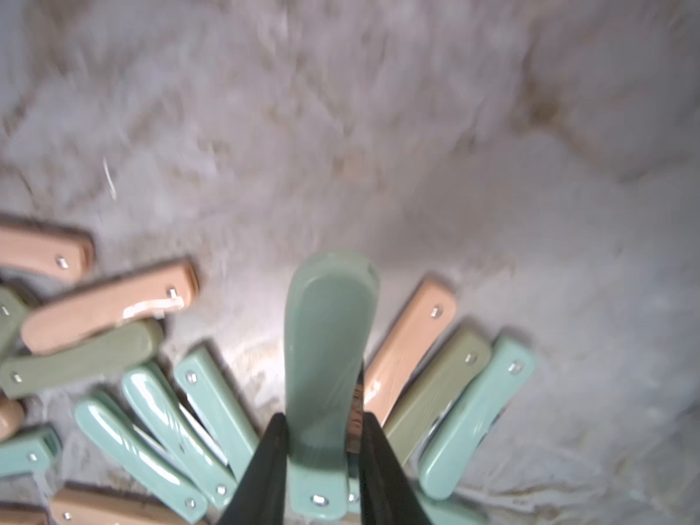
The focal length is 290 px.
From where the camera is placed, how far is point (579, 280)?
0.17m

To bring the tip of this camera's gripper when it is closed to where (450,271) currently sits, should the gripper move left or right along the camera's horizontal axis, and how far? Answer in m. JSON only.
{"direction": "right", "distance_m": 0.060}

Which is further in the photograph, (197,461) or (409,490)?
(197,461)

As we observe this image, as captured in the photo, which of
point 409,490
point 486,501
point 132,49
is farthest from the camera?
point 486,501

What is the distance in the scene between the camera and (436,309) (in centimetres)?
15.8

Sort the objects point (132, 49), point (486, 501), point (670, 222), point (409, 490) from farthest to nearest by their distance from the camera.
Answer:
point (486, 501) > point (670, 222) > point (132, 49) > point (409, 490)

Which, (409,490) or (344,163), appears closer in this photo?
(409,490)

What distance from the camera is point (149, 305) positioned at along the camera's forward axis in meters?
0.14

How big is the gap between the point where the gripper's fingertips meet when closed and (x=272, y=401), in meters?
0.09

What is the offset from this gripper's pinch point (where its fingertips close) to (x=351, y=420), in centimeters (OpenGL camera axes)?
(0.8, 0.7, 0.8)

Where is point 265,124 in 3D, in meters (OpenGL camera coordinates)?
(-0.042, 0.063, -0.140)

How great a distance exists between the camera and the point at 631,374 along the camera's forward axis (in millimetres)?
177

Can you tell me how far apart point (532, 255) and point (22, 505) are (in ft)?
1.13

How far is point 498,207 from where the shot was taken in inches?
6.10

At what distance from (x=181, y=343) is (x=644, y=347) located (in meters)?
0.25

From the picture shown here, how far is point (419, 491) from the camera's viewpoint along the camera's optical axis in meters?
0.18

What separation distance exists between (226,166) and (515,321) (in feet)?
0.55

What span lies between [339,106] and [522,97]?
0.279ft

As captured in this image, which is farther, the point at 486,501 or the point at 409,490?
the point at 486,501

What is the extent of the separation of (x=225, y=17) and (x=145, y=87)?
49mm

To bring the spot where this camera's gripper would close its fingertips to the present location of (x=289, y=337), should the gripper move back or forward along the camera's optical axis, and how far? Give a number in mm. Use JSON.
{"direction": "back", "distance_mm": 21}

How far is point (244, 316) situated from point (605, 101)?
0.20m

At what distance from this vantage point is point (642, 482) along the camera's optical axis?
192 mm

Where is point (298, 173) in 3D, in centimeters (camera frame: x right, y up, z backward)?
(-2.7, 4.2, -14.6)

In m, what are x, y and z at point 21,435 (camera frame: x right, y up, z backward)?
(-0.196, -0.096, -0.158)

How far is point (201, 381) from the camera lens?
0.508 feet

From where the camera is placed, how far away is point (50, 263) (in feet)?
0.45
